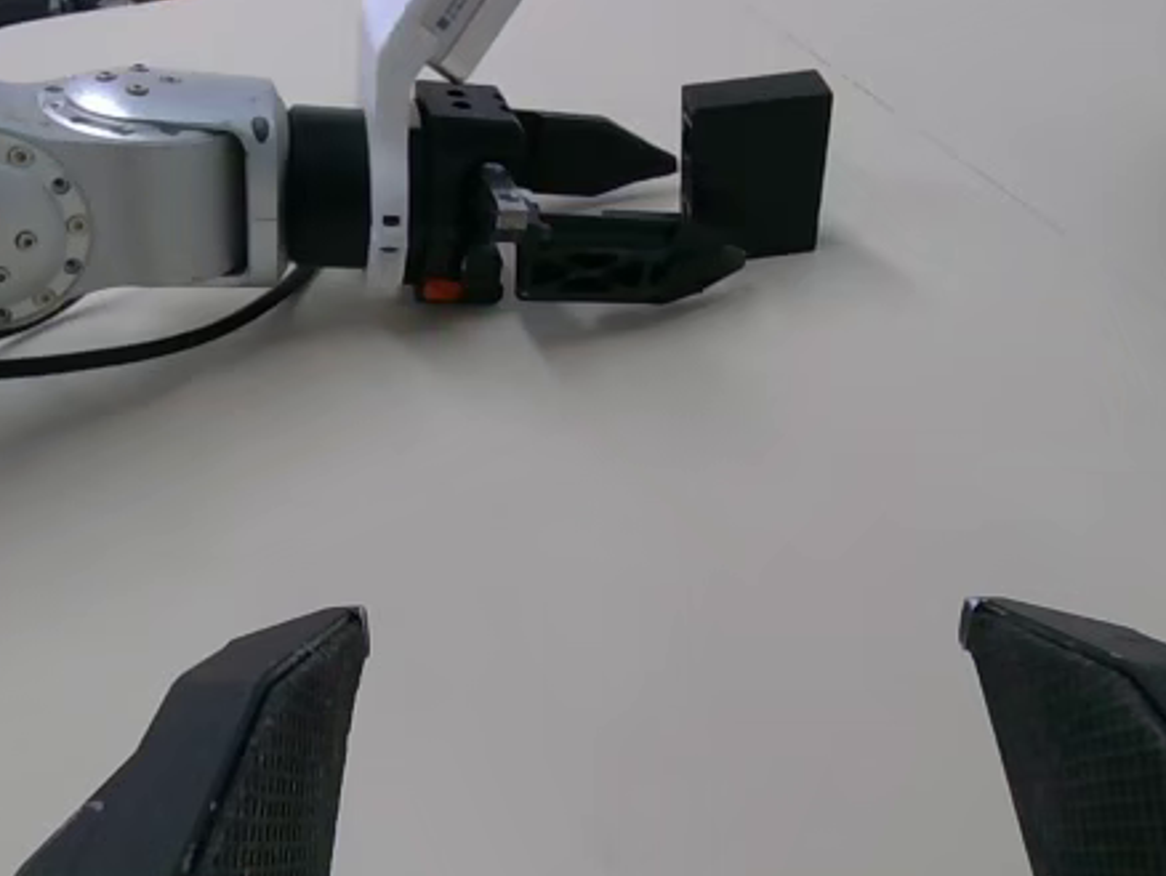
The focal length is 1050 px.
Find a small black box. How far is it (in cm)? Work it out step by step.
Location: (754, 131)
Edges: (757, 78), (757, 256)
Size in pixels = 256 - 78 = 178 px
Actual size ≈ 5.7 cm
Depth = focal length * actual size / size in pixels = 1050 * 5.7 / 178 = 33.6 cm
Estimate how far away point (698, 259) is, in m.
0.329
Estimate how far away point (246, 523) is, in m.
0.282
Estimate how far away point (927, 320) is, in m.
0.330
